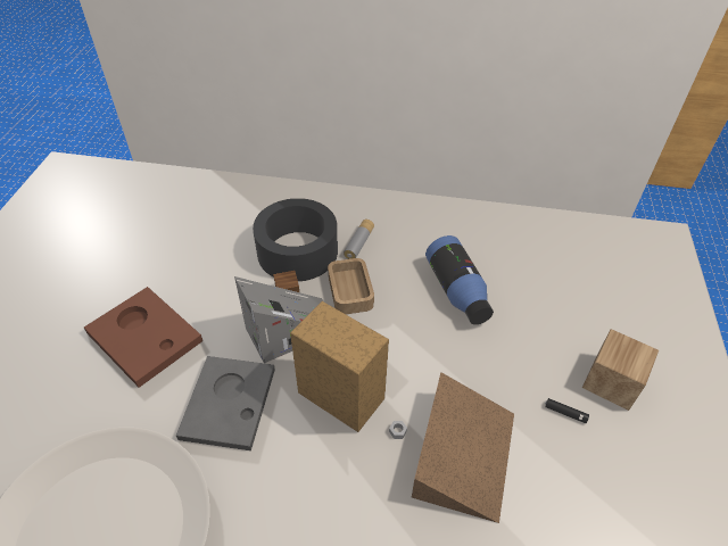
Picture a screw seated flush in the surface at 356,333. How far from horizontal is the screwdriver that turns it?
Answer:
90 degrees.
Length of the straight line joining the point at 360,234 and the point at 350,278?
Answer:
7 cm.
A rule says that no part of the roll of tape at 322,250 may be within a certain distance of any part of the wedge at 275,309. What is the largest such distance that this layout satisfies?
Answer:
3 cm.
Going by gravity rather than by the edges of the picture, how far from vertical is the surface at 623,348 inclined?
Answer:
90 degrees.
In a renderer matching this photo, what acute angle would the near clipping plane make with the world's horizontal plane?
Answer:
43 degrees.
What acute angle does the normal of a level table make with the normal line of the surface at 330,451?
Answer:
0 degrees.
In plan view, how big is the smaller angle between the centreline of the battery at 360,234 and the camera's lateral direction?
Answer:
68 degrees.
